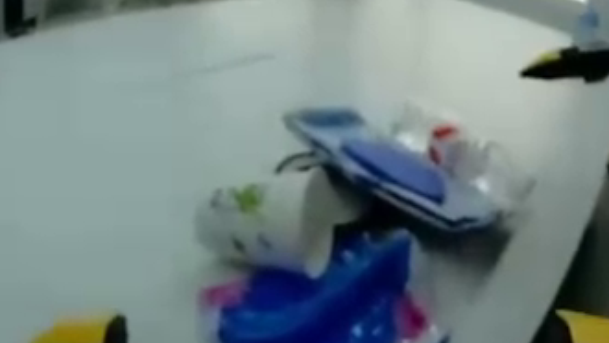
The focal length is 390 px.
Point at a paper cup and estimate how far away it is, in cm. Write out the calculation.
Position in the image: (275, 224)
Edges: (267, 265), (285, 173)
Apparent span = √((285 - 267)² + (265 - 173)²) = 94 px
Physical span ≈ 6.0 cm
Distance from the camera = focal length × physical span / apparent span = 390 × 6.0 / 94 = 24.9 cm
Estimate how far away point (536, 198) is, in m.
0.382
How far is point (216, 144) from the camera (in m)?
0.410
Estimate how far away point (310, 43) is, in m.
0.795
